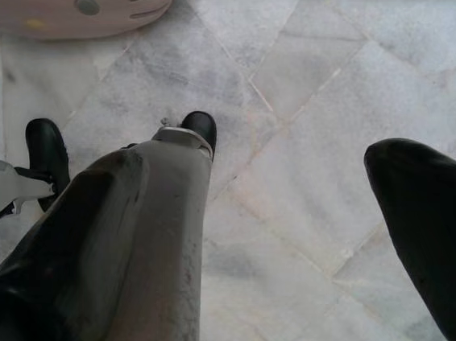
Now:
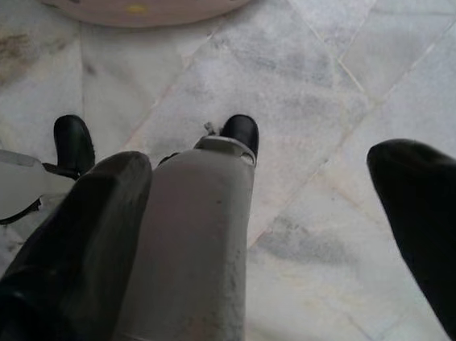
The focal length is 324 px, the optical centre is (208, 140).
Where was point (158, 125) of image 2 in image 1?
[75, 134]
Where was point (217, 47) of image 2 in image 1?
[132, 61]
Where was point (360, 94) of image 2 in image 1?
[269, 114]
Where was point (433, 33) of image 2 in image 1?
[340, 58]
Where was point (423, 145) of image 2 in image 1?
on the gripper
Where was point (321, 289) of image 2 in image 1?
[229, 301]
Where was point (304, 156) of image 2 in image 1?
[213, 171]
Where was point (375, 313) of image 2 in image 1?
[280, 326]
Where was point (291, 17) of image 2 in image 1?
[203, 35]
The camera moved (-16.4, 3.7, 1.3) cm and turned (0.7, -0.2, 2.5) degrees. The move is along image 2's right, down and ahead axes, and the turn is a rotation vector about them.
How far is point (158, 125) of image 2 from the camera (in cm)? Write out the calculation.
In image 1: (75, 134)
Lens distortion: small
Without the rotation = (75, 134) rotated by (-0.7, 0.2, -2.5) degrees = (76, 144)
Disparity in x = 76 - 158 = -82 px
Pixels from centre = 76 - 208 = -132 px
Depth = (focal length * move right - pixels from centre * move ahead) / disparity = (324 * (-16.4) - (-132) * 1.3) / (-82) = (-5313.6 - (-171.6)) / (-82) = -5142 / (-82) = 62.7 cm
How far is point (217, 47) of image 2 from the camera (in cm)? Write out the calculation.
In image 1: (132, 61)
Lens distortion: small
Without the rotation = (132, 61) rotated by (-0.7, 0.2, -2.5) degrees = (130, 69)
Disparity in x = 130 - 217 = -87 px
Pixels from centre = 130 - 208 = -78 px
Depth = (focal length * move right - pixels from centre * move ahead) / disparity = (324 * (-16.4) - (-78) * 1.3) / (-87) = (-5313.6 - (-101.4)) / (-87) = -5212.2 / (-87) = 59.9 cm
